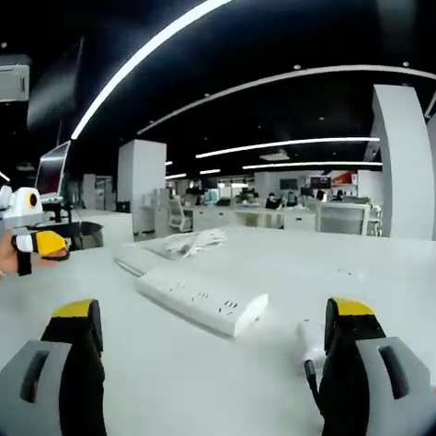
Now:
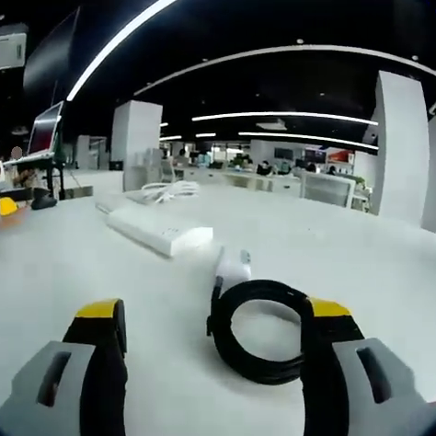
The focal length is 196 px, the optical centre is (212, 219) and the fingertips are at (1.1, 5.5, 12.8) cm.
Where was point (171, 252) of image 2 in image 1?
[235, 333]
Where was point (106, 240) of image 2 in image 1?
[145, 315]
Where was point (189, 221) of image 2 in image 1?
[234, 284]
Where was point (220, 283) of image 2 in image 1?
[312, 370]
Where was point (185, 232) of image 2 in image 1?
[245, 307]
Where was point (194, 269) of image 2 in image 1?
[263, 350]
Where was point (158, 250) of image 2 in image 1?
[217, 330]
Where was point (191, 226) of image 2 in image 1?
[248, 297]
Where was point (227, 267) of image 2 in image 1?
[315, 352]
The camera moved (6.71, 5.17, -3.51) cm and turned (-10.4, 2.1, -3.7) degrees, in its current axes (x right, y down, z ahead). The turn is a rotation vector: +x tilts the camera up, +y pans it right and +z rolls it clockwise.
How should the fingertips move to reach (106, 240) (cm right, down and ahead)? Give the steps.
In image 1: (145, 315)
Lens distortion: too large to triangulate
Estimated depth ≈ 30.6 cm
Right of the camera ≈ -18.6 cm
Down from the camera ≈ 3.7 cm
Offset = (right, down, depth) - fingertips = (-18.6, 3.7, 30.6) - (1.1, 5.5, 12.8) = (-19.7, -1.8, 17.8) cm
If I closed now, would that point be between the fingertips? no
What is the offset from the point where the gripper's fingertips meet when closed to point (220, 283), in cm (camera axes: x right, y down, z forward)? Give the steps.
In image 1: (312, 370)
Lens distortion: too large to triangulate
Estimated depth ≈ 16.9 cm
Right of the camera ≈ 0.7 cm
Down from the camera ≈ 5.8 cm
Offset = (right, down, depth) - fingertips = (0.7, 5.8, 16.9) - (1.1, 5.5, 12.8) = (-0.4, 0.3, 4.1) cm
If I closed now, would that point be between the fingertips? no
